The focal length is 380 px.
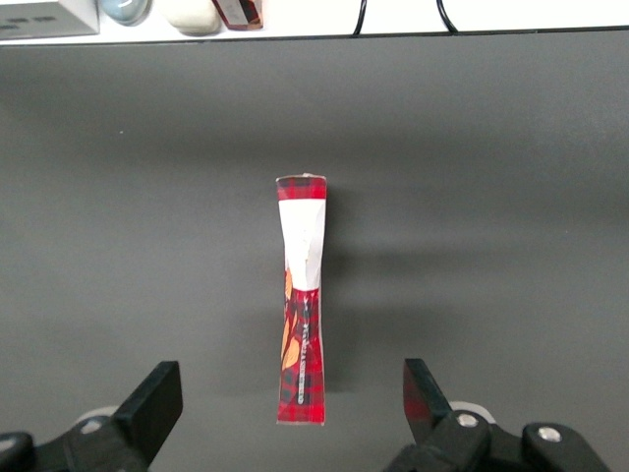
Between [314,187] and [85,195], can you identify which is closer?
[314,187]

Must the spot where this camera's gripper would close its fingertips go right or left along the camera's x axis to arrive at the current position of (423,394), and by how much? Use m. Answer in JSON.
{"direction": "right", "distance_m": 0.045}

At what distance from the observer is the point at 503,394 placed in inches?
16.69

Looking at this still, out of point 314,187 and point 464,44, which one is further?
point 464,44

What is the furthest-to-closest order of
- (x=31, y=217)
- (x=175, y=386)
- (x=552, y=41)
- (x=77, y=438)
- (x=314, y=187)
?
(x=31, y=217), (x=552, y=41), (x=314, y=187), (x=175, y=386), (x=77, y=438)

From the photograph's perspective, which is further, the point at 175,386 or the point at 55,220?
the point at 55,220

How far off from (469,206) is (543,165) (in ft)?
0.291

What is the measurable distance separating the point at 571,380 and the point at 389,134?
33.8 centimetres

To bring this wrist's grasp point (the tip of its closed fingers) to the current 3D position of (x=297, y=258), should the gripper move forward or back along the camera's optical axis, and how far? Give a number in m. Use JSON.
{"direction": "forward", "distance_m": 0.148}

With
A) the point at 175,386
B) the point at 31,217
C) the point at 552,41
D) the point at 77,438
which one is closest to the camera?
the point at 77,438

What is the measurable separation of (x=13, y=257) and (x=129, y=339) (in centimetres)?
15.9

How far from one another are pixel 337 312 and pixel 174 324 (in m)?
0.183

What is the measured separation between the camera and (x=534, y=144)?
403 mm

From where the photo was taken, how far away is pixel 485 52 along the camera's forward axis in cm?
39.8

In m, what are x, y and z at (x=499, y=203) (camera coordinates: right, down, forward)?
(0.196, -0.041, 0.409)

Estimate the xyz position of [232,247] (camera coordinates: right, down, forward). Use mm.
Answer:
(-93, 7, 418)

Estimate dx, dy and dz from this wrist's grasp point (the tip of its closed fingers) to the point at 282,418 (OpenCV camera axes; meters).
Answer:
(-0.018, 0.101, 0.166)

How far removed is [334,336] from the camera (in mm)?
423

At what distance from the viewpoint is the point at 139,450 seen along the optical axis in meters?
0.114

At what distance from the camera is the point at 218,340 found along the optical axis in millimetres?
426

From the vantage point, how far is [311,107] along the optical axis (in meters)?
0.406

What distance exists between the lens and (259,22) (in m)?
0.392

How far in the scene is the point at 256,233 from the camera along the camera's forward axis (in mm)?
417

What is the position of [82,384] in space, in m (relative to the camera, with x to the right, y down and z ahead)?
(-0.270, 0.165, 0.434)

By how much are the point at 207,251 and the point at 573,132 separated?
41.2 cm

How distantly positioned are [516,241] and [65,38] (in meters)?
0.532

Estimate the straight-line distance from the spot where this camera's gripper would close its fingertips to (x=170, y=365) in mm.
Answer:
48
